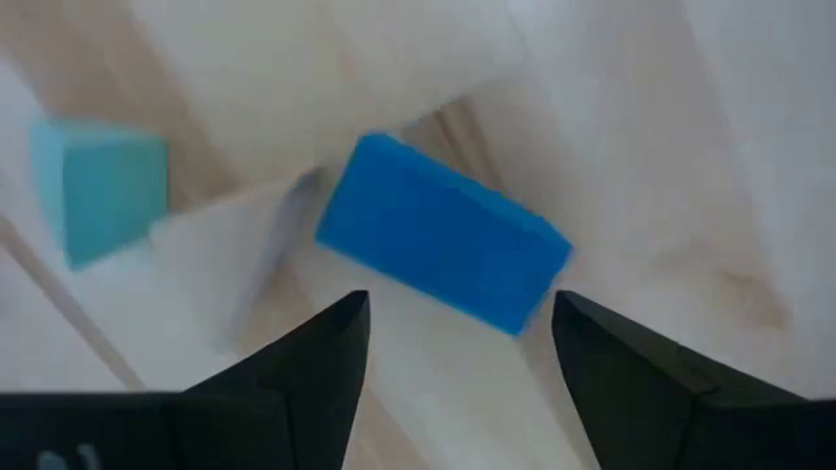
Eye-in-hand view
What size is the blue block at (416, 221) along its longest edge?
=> 60 mm.
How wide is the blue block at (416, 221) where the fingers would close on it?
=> 31 mm.
